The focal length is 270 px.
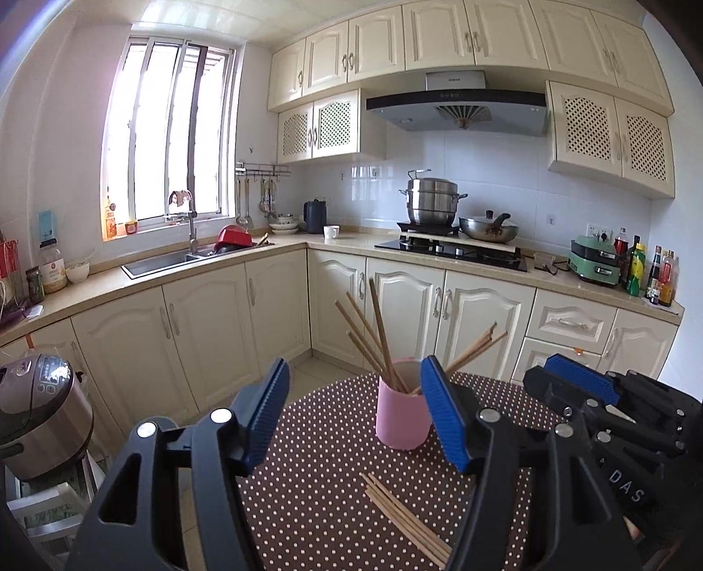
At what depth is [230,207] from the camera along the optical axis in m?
1.778

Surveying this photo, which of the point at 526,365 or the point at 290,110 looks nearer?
the point at 526,365

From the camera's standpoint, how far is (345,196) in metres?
2.101

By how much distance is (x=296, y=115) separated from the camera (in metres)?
1.749

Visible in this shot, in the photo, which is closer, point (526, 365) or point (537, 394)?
point (537, 394)

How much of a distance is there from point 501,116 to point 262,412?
1.557 m

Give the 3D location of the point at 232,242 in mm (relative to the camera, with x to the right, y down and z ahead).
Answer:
(-697, -297, 1417)

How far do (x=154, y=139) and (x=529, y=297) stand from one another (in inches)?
90.15

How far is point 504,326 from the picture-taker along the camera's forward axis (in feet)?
3.489

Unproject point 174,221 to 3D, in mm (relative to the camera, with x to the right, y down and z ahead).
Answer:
(-1165, -473, 1424)

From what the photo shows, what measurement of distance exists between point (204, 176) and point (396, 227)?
146.8 cm

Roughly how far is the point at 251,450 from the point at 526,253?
5.709 ft

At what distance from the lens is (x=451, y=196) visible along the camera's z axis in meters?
1.313

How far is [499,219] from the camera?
3.317 ft

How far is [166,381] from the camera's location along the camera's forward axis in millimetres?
969

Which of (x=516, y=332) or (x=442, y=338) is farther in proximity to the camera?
(x=442, y=338)

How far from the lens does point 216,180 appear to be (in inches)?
67.17
